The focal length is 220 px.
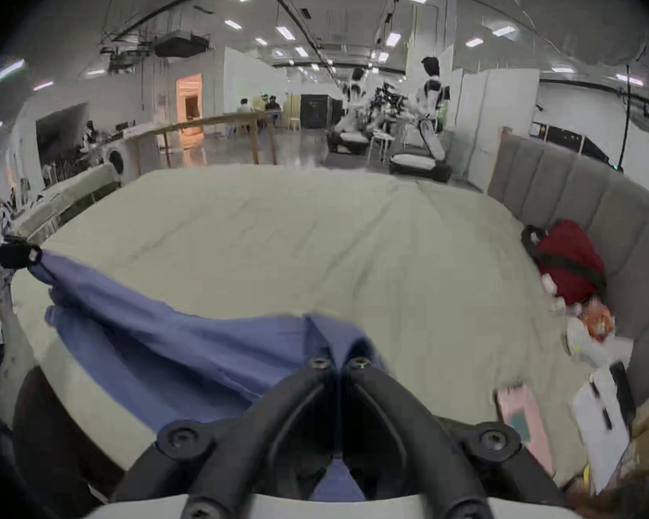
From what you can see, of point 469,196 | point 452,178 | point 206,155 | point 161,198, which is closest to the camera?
point 161,198

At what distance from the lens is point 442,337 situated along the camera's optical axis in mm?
277

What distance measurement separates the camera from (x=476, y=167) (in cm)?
240.7

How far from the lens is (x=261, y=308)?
31.7cm

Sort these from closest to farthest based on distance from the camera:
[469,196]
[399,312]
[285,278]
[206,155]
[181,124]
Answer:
[399,312]
[285,278]
[469,196]
[181,124]
[206,155]

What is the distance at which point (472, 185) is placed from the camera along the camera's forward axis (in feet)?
8.447

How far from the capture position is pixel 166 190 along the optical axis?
760mm

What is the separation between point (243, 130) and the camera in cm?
573.7

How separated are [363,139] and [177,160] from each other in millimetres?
3919

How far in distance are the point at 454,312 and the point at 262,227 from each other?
1.437ft

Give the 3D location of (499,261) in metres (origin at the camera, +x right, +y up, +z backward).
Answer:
(0.423, -0.007, -0.426)

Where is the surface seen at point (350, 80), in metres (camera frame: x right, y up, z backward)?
(0.379, 2.914, -2.823)

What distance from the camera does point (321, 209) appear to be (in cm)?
60.1

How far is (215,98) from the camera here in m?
5.105

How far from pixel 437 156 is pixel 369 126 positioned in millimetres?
2712

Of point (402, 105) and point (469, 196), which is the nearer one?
point (469, 196)

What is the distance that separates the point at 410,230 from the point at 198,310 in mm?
489

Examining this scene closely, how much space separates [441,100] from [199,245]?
251.6 centimetres

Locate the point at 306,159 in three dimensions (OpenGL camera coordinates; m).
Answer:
(-0.298, 1.554, -3.212)

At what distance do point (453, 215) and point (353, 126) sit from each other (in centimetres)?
360.1

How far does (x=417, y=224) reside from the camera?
1.821 feet

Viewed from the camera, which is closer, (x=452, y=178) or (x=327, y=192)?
(x=327, y=192)

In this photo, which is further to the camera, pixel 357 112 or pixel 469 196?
pixel 357 112
